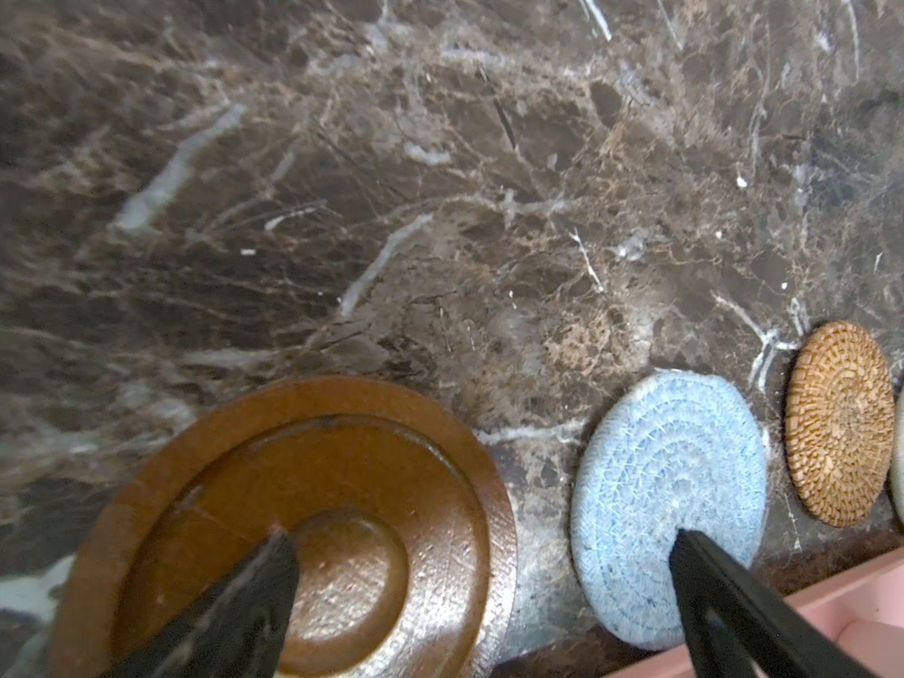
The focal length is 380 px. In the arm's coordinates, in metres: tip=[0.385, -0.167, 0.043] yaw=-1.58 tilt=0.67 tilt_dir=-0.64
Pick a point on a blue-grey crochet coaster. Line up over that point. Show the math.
Blue-grey crochet coaster: at (675, 464)
Spot straight below the gripper: (455, 522)
Error right in the picture ~ 0.097 m
Error up in the picture ~ 0.005 m
Picture right, in the arm's axes = (cos(yaw), sin(yaw)) = (cos(-1.58), sin(-1.58)) = (-0.009, -1.000)
Picture up, in the arm's axes = (-sin(yaw), cos(yaw)) = (1.000, -0.009)
Move = error right * picture right + error up * picture up = 0.097 * (-0.009, -1.000) + 0.005 * (1.000, -0.009) = (0.004, -0.097) m
Goal = tip + move = (0.385, -0.167) + (0.004, -0.097) = (0.389, -0.264) m
Distance to move = sqrt(0.004**2 + (-0.097)**2) = 0.097 m
Lined up before the move (within 0.02 m)? 0.097 >= 0.02, so no
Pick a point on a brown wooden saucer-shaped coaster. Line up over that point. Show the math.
Brown wooden saucer-shaped coaster: at (343, 460)
Spot straight below the gripper: (455, 522)
Error right in the picture ~ -0.032 m
Error up in the picture ~ 0.021 m
Picture right, in the arm's axes = (cos(yaw), sin(yaw)) = (cos(-1.58), sin(-1.58)) = (-0.009, -1.000)
Picture up, in the arm's axes = (-sin(yaw), cos(yaw)) = (1.000, -0.009)
Move = error right * picture right + error up * picture up = -0.032 * (-0.009, -1.000) + 0.021 * (1.000, -0.009) = (0.021, 0.032) m
Goal = tip + move = (0.385, -0.167) + (0.021, 0.032) = (0.406, -0.135) m
Distance to move = sqrt(0.021**2 + 0.032**2) = 0.038 m
Lined up before the move (within 0.02 m)? 0.038 >= 0.02, so no
